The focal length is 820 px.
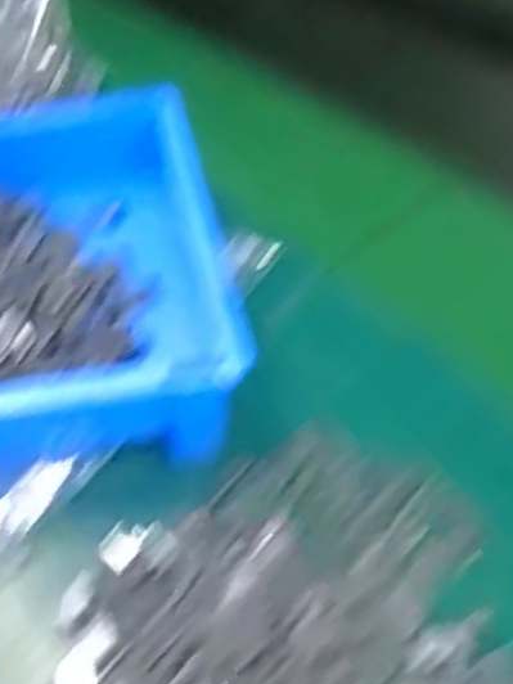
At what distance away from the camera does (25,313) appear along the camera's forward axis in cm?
42.3

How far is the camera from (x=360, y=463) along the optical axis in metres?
0.403

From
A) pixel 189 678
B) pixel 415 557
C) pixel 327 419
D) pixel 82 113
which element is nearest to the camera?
pixel 189 678

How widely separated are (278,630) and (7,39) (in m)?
0.336

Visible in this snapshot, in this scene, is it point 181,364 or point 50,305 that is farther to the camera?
point 50,305

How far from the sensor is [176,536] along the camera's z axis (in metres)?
0.371

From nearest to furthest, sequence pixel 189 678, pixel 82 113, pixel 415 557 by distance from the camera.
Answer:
pixel 189 678
pixel 415 557
pixel 82 113

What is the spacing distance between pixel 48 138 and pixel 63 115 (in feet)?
0.055

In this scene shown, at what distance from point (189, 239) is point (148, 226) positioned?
33mm

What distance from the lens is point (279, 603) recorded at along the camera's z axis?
353 mm

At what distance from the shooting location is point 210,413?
15.95 inches

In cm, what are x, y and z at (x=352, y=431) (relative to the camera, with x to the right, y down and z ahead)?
(4.2, 4.0, 41.3)

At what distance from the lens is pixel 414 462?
403 mm

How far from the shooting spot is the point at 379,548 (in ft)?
1.239

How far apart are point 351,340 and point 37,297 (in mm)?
166

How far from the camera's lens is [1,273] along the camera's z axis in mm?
435

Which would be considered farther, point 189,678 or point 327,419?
point 327,419

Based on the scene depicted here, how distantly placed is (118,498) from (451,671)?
5.90 inches

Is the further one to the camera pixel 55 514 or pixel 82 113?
pixel 82 113

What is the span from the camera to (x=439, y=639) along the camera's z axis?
13.94 inches

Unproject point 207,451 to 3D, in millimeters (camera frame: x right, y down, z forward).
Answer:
(-25, 50, 400)

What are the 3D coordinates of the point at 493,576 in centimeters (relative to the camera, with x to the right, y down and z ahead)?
(9.2, 9.2, 37.3)

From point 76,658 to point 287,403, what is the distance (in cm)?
15.2
